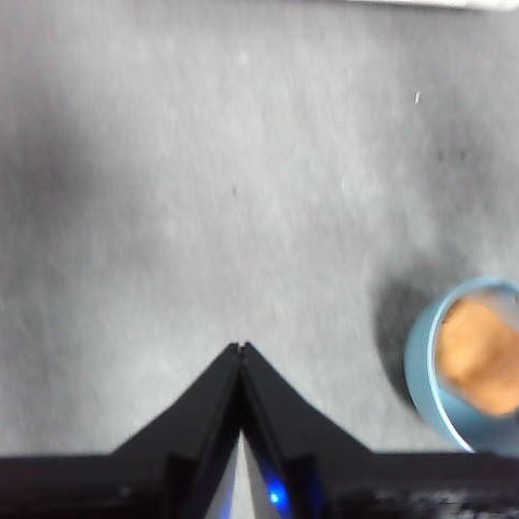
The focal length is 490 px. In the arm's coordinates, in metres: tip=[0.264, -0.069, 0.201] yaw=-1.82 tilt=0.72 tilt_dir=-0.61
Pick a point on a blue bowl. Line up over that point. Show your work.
Blue bowl: at (475, 431)
Where the gripper would land: (148, 399)
Offset right in the image ≈ 0.221 m
Offset up in the image ≈ -0.020 m
Image right, in the arm's axes = (cos(yaw), sin(yaw)) = (cos(-1.82), sin(-1.82)) = (-0.247, -0.969)
Image up, in the arm's axes = (-sin(yaw), cos(yaw)) = (0.969, -0.247)
Move = offset right × image right + offset up × image up = 0.221 × (-0.247, -0.969) + (-0.020) × (0.969, -0.247) = (-0.074, -0.209) m
New position = tip + move = (0.264, -0.069) + (-0.074, -0.209) = (0.190, -0.278) m
Distance to move = √((-0.074)² + (-0.209)²) = 0.222 m
Lined up before moving (within 0.02 m)? 0.222 ≥ 0.02, so no
